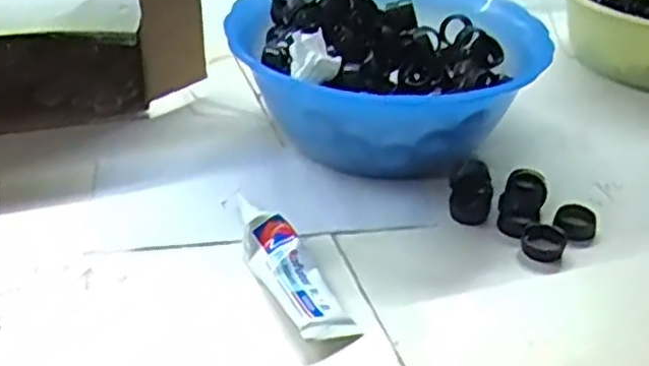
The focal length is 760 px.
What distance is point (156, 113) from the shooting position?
0.657 m

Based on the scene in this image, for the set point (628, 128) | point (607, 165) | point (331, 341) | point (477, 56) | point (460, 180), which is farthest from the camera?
point (607, 165)

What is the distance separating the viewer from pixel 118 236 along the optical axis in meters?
0.511

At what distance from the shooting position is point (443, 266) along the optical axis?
523mm

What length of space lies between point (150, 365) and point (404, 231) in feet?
0.645

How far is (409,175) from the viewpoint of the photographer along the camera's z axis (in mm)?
538

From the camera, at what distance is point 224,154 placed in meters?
0.600

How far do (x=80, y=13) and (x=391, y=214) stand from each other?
10.42 inches

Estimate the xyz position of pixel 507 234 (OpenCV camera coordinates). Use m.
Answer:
(0.124, 0.035, 0.517)

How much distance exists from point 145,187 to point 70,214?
0.057 meters

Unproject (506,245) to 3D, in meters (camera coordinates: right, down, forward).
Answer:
(0.122, 0.042, 0.514)

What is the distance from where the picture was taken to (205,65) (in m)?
0.680

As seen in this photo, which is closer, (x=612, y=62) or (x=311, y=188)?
(x=311, y=188)

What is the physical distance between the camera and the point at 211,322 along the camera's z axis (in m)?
0.450

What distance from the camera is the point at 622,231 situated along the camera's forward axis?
0.851 meters

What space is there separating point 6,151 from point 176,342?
25.8cm

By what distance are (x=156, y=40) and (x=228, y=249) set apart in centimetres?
22.9

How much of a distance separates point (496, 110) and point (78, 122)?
34.0 centimetres

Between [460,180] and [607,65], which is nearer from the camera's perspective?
[460,180]

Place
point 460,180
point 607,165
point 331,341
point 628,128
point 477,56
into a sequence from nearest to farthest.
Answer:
1. point 331,341
2. point 460,180
3. point 477,56
4. point 628,128
5. point 607,165

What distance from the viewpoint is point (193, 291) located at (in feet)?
1.540

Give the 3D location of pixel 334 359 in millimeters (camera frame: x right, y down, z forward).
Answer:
(5, 98, 425)

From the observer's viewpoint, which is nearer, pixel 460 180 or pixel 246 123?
pixel 460 180
